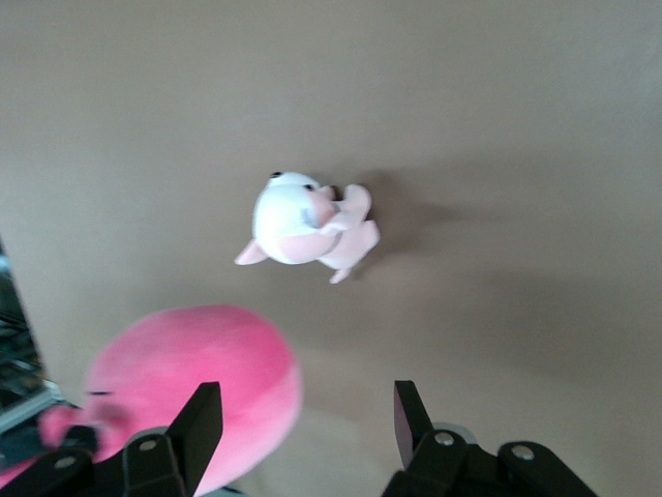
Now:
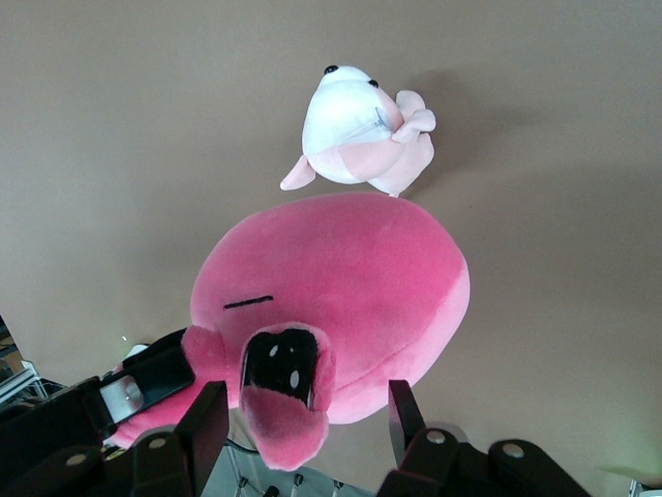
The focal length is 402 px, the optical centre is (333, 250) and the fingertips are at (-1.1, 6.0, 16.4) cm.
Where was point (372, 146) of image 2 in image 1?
[301, 239]
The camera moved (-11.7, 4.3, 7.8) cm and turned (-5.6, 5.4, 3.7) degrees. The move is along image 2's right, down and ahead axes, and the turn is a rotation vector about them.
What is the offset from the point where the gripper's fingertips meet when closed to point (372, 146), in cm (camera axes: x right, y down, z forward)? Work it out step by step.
In image 1: (301, 239)
Lens distortion: small
Corrected for the turn = (301, 239) rotated by (5.6, -5.4, -3.7) degrees = (260, 202)
Disparity in x = 260 − 372 = -112 px
Pixels from centre = 260 − 333 = -73 px
Depth = (focal length × move right − pixels from centre × move ahead) ÷ disparity = (402 × (-11.7) − (-73) × 7.8) ÷ (-112) = (-4703.4 − (-569.4)) ÷ (-112) = -4134 ÷ (-112) = 36.9 cm
Right of the camera = (x − centre x) × depth ÷ focal length = (372 − 333) × 36.9 ÷ 402 = 3.6 cm
Down from the camera = (y − centre y) × depth ÷ focal length = (146 − 250) × 36.9 ÷ 402 = -9.5 cm
From the fingertips = (right, down, depth) − fingertips = (3.6, -9.5, 36.9) − (-1.1, 6.0, 16.4) = (4.7, -15.5, 20.5) cm
Would the fingertips close on that exact spot? no
